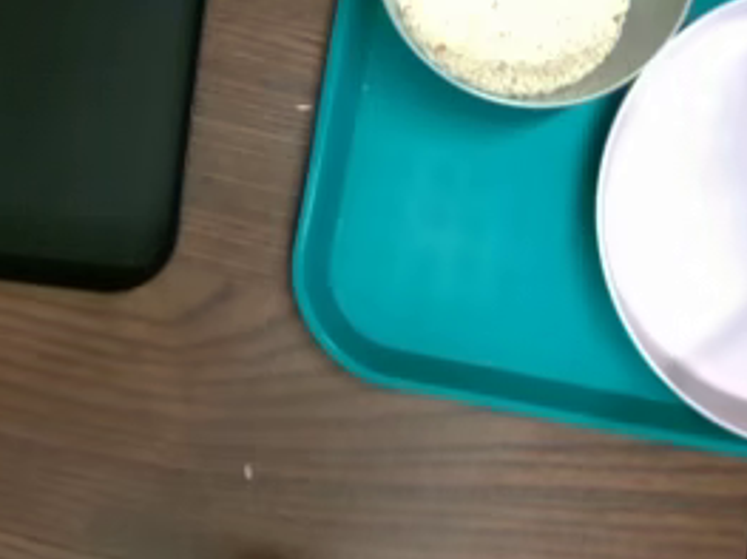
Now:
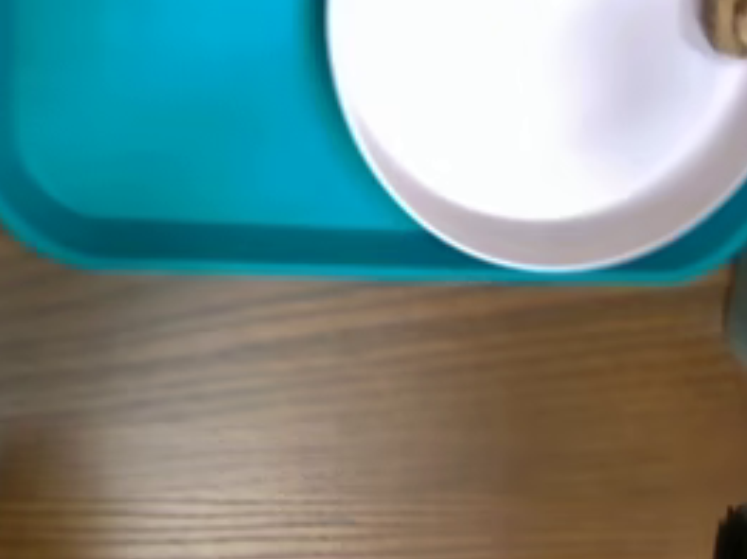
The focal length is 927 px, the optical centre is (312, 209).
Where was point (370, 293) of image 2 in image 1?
[615, 455]
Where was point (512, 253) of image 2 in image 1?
out of view
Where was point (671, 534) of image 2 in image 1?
out of view
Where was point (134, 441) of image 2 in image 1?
out of view
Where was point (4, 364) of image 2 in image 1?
[286, 466]
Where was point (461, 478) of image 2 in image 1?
out of view
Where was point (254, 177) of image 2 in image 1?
[519, 331]
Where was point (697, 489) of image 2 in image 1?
out of view
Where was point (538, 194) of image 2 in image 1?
out of view
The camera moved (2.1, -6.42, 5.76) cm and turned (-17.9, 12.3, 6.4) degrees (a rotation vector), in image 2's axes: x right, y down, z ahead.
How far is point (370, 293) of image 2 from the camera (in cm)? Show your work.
Match in image 1: (615, 455)
Lens distortion: small
Without the rotation = (615, 455) rotated by (17.9, -12.3, -6.4) degrees = (408, 133)
Disparity in y = 133 - 293 = -160 px
Pixels from centre = 133 - 209 = -76 px
Depth = (focal length * move down - pixels from centre * move ahead) / disparity = (927 * (-6.42) - (-76) * 5.76) / (-160) = (-5951.34 - (-437.76)) / (-160) = -5513.58 / (-160) = 34.5 cm
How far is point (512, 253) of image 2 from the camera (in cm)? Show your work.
Match in image 1: out of view, so can't triangulate
Depth: about 33.7 cm
